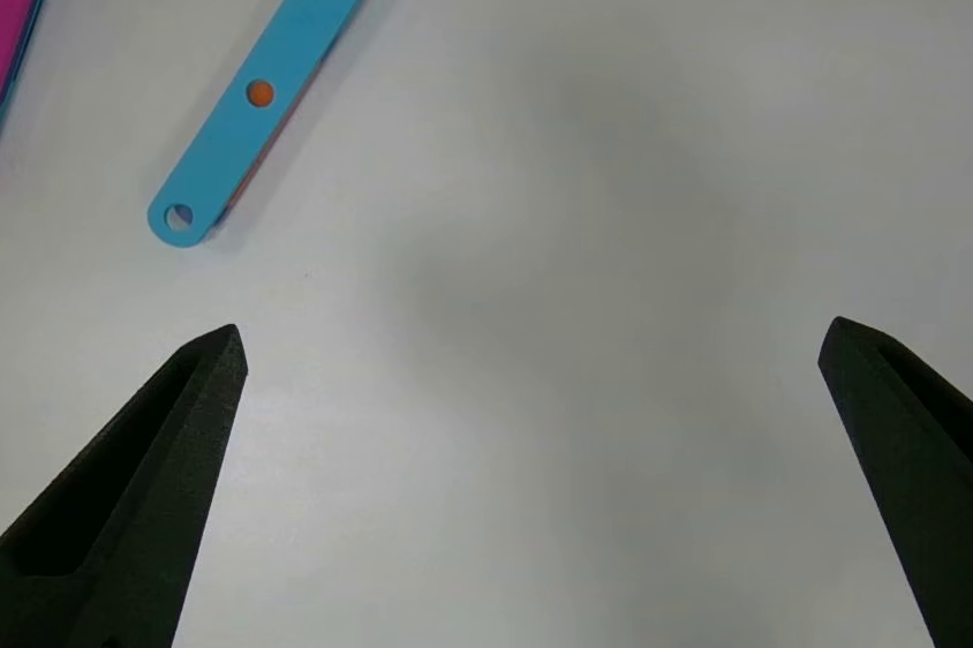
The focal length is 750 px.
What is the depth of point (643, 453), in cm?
29.0
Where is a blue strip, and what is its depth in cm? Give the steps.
Pixel: (318, 5)
Edge pixels: (234, 77), (289, 112)
Size in pixels = sqrt((289 - 234)^2 + (112 - 77)^2) = 65 px
True size ≈ 2.1 cm
Distance = focal length * true size / size in pixels = 750 * 2.1 / 65 = 24.2 cm
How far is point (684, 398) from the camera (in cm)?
29.0
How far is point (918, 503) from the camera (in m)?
0.097
